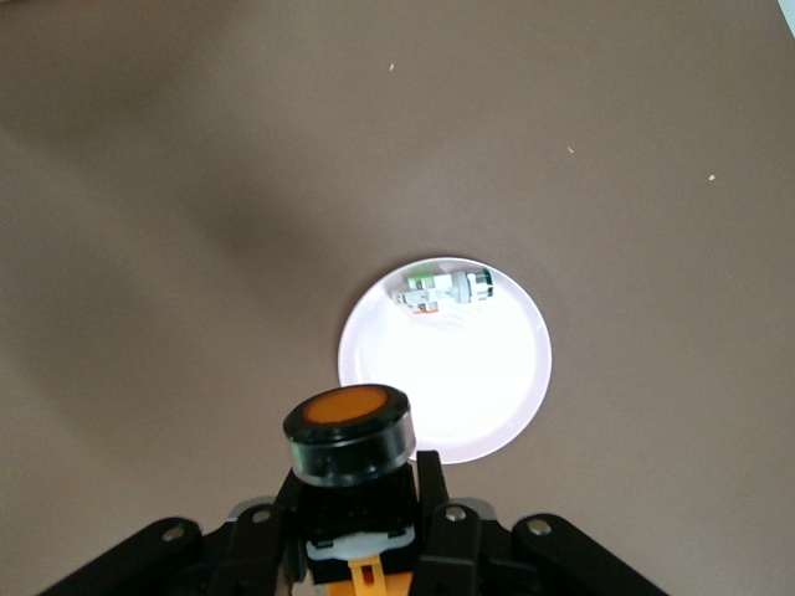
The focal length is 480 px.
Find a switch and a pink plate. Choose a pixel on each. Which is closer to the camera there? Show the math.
Switch: at (349, 437), depth ≈ 11.8 cm
Pink plate: at (498, 399), depth ≈ 43.3 cm
Comparison: 11.8 < 43.3
Answer: switch
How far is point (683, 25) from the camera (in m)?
0.397
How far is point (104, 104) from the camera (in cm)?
39.3
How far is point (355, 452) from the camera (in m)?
0.117
